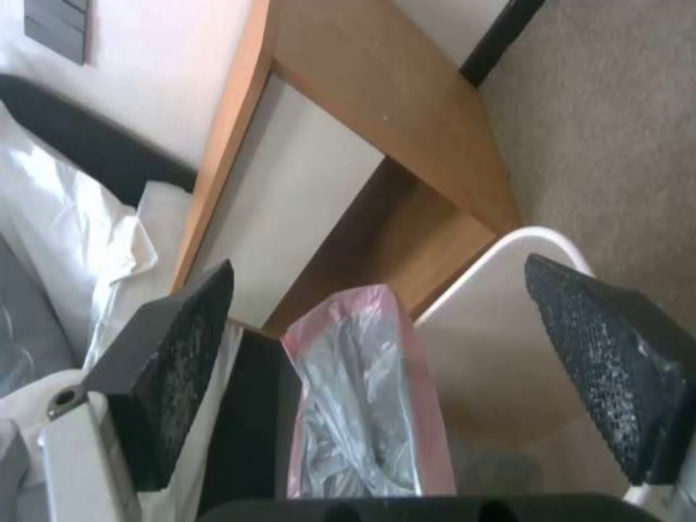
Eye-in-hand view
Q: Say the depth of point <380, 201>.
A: 33.6 inches.
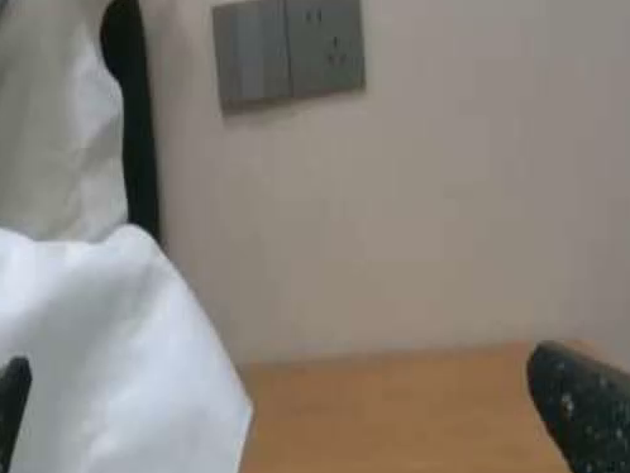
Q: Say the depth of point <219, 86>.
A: 28.2 inches.
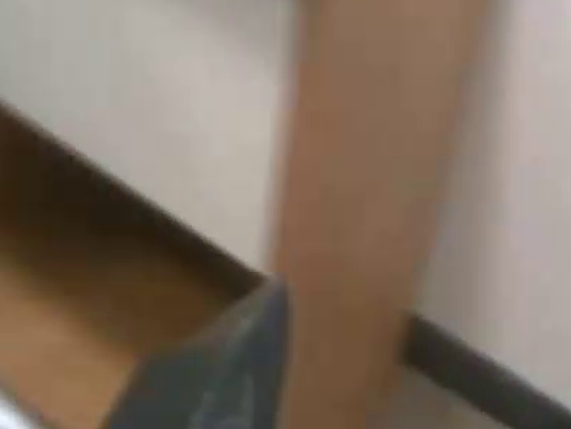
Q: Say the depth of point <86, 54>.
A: 17.9 inches.
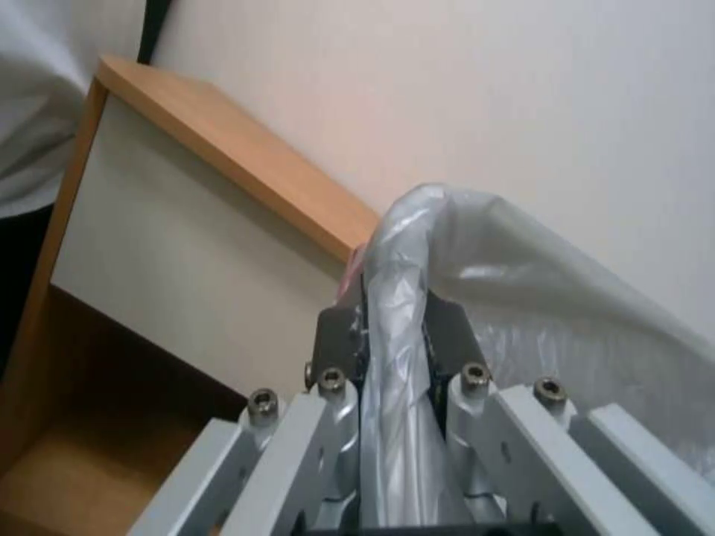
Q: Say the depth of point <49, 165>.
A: 15.6 inches.
